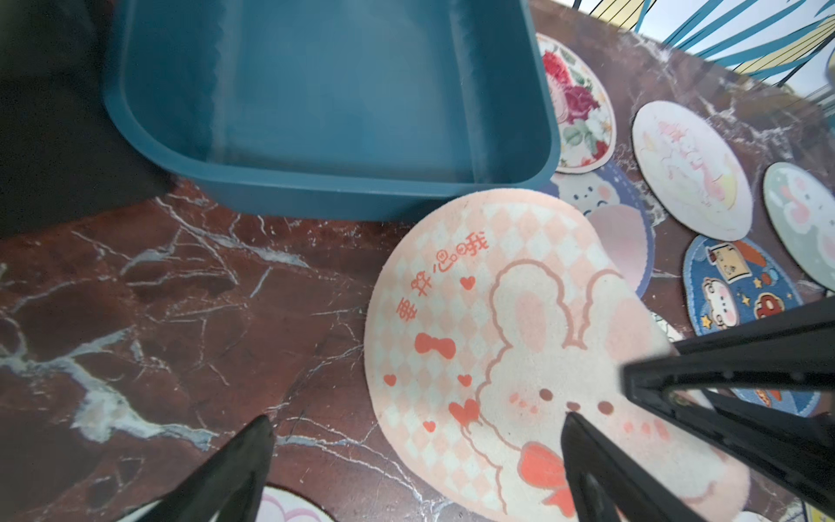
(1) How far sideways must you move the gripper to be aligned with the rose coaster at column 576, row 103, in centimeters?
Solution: 17.7 cm right, more or less.
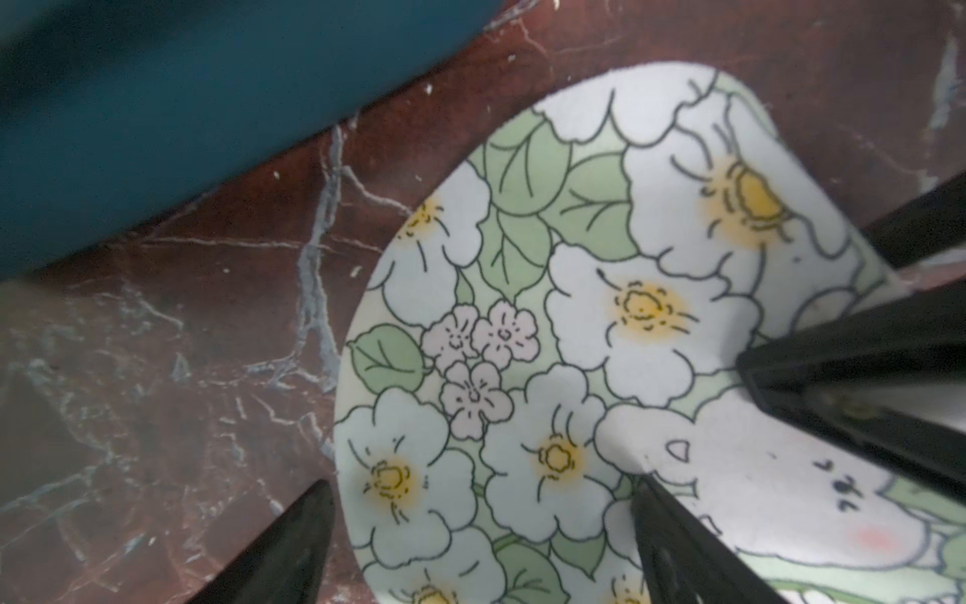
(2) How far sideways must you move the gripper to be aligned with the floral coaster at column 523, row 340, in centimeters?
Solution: 1.1 cm right, more or less.
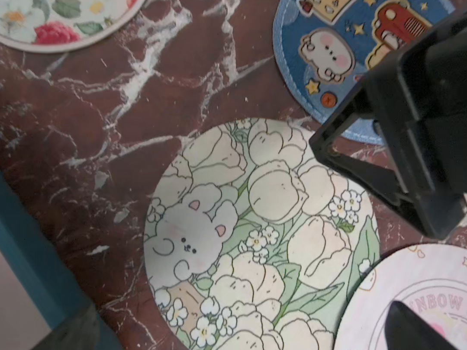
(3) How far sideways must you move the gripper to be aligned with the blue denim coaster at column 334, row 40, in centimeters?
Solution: 8.6 cm right, more or less.
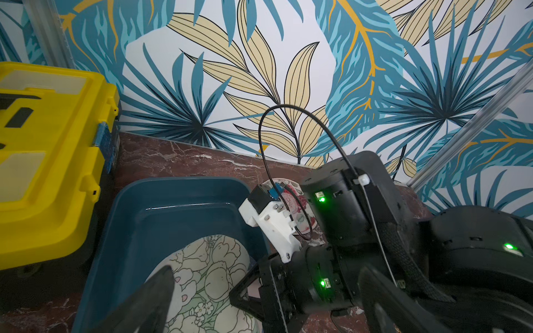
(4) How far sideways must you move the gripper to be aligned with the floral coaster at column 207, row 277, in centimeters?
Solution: 10.1 cm left, more or less.
